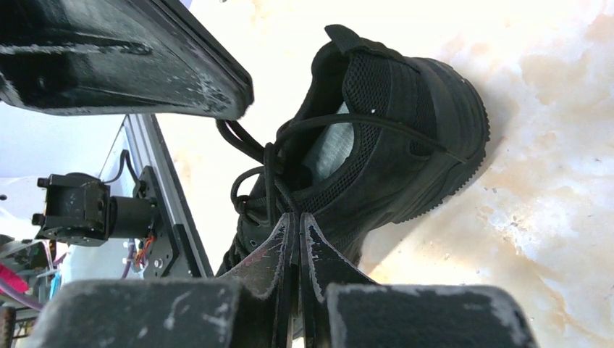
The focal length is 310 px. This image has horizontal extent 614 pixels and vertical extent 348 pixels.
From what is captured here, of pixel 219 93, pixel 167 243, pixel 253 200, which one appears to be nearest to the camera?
pixel 219 93

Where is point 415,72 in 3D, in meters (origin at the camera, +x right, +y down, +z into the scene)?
(0.056, -0.053, 0.159)

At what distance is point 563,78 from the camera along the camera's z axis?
175 mm

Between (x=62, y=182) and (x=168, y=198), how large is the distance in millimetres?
134

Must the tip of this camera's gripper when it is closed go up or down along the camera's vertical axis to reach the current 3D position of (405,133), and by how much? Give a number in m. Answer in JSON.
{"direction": "up", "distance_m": 0.041}

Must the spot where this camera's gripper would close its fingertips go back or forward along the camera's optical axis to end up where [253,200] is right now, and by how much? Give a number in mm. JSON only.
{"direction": "forward", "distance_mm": 28}

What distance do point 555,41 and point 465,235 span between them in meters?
0.125

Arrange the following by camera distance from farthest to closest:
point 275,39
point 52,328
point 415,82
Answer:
point 275,39
point 415,82
point 52,328

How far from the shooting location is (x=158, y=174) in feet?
1.691

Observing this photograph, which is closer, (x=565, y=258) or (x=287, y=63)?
(x=565, y=258)

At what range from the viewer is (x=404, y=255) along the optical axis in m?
0.222

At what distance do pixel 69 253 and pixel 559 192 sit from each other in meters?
1.010

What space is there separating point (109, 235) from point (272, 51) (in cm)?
34.2

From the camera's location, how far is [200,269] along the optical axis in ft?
1.331

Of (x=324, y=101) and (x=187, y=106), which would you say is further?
(x=324, y=101)

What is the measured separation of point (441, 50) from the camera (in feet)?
0.741

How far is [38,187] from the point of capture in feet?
1.243

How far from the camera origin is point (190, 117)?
0.479m

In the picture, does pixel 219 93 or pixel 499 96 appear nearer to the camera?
pixel 219 93

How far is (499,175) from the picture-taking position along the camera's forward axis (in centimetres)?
18.9

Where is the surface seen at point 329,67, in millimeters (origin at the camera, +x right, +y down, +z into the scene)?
(11, -53, 151)

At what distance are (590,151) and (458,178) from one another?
0.065 metres

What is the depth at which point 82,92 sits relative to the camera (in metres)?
0.119

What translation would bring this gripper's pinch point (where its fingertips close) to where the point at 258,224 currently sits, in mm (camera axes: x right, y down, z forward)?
(-23, 6, 26)

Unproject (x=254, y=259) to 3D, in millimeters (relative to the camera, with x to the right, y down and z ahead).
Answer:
(-15, 24, 90)

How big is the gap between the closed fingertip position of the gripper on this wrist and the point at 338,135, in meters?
0.053
